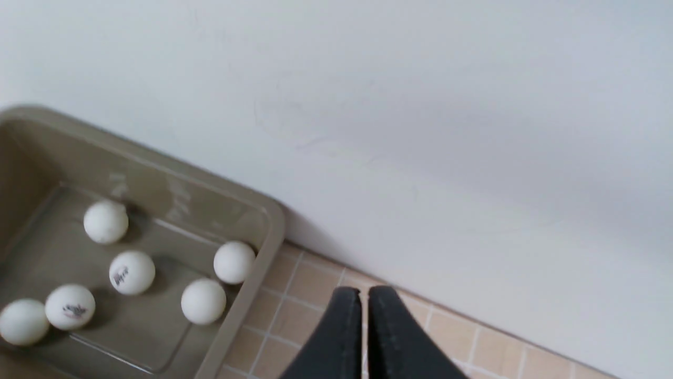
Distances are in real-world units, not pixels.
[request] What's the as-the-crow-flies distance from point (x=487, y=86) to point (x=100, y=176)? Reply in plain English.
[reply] The straight-line distance between point (x=487, y=86) and point (x=100, y=176) is 414mm.
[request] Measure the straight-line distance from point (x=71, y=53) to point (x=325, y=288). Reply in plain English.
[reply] Measured point to point, point (x=71, y=53) and point (x=325, y=288) are 296mm apart.
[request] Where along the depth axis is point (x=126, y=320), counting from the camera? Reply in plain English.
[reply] In this image, the depth of point (x=126, y=320) is roughly 454mm.
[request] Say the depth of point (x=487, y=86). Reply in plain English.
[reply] From where the picture was taken, point (x=487, y=86) is about 211mm away.
